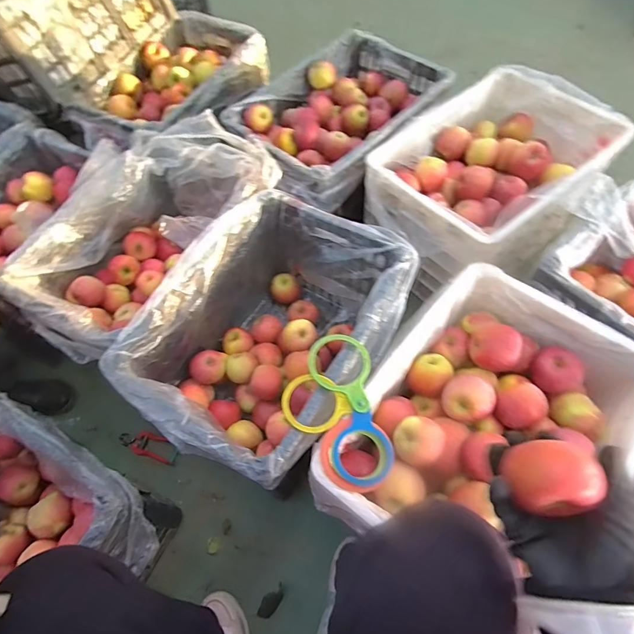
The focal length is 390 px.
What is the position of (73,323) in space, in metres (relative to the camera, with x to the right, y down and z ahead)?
(-0.428, 0.014, 0.659)

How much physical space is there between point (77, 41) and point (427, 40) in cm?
137.0

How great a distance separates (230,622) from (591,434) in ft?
2.23

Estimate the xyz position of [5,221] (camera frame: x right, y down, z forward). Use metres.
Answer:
(-0.707, -0.211, 0.861)

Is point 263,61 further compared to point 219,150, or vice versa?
point 263,61

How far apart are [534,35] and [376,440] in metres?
1.87

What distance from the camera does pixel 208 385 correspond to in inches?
32.07

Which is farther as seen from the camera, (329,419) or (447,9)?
(447,9)

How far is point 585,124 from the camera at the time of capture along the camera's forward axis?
92.3cm

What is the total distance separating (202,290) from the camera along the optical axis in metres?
0.73

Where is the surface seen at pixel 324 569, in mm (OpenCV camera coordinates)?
(14, 479, 699)

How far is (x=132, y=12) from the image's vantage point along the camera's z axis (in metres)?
1.09

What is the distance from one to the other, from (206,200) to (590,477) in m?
0.88

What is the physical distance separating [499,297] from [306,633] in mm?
704

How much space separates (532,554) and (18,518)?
790 millimetres

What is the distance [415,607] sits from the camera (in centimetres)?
34.4

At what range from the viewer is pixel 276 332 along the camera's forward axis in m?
0.90

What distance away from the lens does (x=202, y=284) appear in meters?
0.73

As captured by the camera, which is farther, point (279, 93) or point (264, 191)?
point (279, 93)

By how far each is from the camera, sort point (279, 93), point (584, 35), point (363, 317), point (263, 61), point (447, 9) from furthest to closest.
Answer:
point (447, 9) → point (584, 35) → point (263, 61) → point (279, 93) → point (363, 317)

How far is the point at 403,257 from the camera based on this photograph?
726mm

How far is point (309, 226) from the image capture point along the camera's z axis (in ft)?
2.69

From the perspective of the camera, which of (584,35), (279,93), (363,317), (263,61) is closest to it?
(363,317)
